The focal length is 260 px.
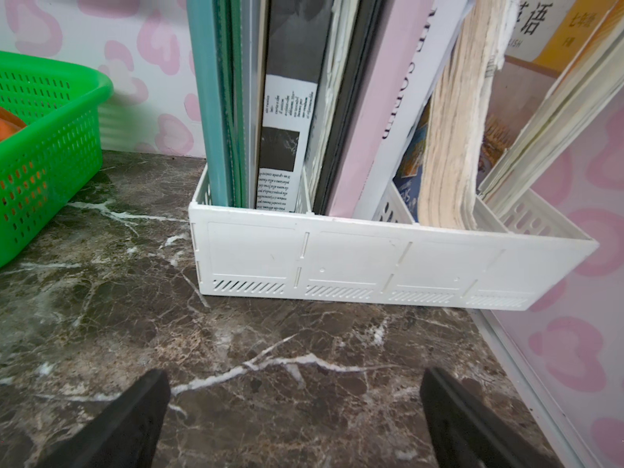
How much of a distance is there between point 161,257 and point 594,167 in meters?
0.422

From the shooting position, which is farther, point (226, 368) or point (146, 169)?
point (146, 169)

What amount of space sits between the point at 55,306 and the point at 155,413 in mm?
185

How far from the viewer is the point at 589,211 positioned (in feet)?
0.893

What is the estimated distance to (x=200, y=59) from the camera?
12.6 cm

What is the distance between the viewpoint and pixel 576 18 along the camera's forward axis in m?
0.230

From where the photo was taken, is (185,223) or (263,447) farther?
(185,223)

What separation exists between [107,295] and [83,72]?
0.256 m

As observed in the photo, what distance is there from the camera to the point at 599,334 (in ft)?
0.857

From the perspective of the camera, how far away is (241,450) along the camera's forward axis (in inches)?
6.19

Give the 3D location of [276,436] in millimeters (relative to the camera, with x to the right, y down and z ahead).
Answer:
(-23, 121, 166)

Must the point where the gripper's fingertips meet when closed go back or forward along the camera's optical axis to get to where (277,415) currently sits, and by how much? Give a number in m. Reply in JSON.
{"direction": "forward", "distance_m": 0.080}

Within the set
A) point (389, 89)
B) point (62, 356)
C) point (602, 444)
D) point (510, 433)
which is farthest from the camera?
point (602, 444)

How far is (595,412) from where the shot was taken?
0.851ft

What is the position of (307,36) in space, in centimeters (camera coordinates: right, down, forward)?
(-0.4, -12.1, 17.2)

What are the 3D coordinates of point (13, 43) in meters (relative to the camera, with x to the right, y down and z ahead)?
(-0.374, -0.221, 0.298)

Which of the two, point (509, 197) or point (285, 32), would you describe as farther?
point (509, 197)

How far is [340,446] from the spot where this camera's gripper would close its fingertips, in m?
0.111

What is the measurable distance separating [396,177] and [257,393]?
211mm

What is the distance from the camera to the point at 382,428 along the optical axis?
7.26 inches

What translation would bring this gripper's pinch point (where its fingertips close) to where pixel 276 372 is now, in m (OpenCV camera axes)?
(-0.020, 0.046, 0.099)

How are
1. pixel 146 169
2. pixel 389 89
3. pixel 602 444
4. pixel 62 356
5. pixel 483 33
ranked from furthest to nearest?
pixel 146 169 → pixel 602 444 → pixel 483 33 → pixel 62 356 → pixel 389 89

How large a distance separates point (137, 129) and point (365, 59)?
1.269ft

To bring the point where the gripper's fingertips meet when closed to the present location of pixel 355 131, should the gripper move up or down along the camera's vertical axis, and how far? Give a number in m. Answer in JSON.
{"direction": "up", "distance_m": 0.105}

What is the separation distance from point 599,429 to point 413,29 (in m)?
0.353

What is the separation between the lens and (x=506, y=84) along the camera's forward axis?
0.937 ft

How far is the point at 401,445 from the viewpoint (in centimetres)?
17.9
